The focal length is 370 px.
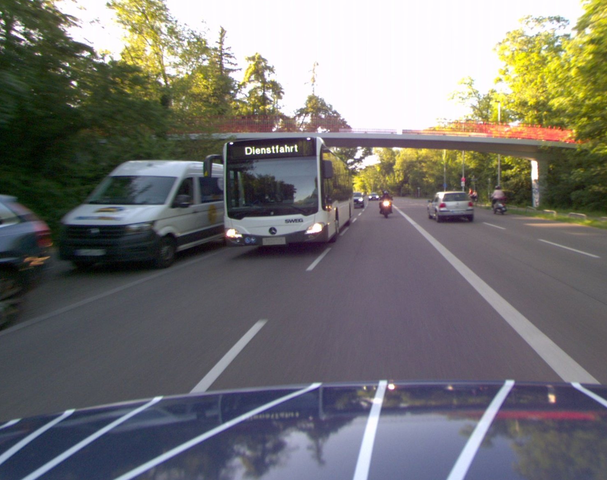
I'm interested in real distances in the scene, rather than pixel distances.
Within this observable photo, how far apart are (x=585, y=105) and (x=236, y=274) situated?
19.1 metres

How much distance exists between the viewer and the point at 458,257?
27.7ft

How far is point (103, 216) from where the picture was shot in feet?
29.4

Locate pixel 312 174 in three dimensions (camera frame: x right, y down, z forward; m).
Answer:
(0.31, -1.64, 9.35)

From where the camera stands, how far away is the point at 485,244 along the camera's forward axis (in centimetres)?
997

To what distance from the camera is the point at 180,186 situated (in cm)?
985

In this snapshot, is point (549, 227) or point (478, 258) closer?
point (478, 258)

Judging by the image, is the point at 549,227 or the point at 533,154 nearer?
the point at 549,227

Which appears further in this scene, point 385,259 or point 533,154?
point 533,154

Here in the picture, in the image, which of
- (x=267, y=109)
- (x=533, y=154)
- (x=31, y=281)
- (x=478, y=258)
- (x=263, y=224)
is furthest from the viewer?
(x=267, y=109)

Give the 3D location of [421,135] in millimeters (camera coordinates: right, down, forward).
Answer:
(8973, -7798, 26394)

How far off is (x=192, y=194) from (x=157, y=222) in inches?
60.9

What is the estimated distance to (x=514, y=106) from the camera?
133 ft

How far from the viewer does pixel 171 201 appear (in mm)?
9429

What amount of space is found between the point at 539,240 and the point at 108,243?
10833mm

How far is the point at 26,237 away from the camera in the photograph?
6.08 metres

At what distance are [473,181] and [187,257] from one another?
53050 mm

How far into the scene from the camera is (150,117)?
11.5 m

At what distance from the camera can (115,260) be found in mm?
8459

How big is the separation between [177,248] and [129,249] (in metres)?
1.39

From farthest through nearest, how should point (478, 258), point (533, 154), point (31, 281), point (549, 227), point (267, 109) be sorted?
point (267, 109) → point (533, 154) → point (549, 227) → point (478, 258) → point (31, 281)

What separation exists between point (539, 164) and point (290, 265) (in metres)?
26.8

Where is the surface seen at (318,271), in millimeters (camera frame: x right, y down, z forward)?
(416, 646, 8269)
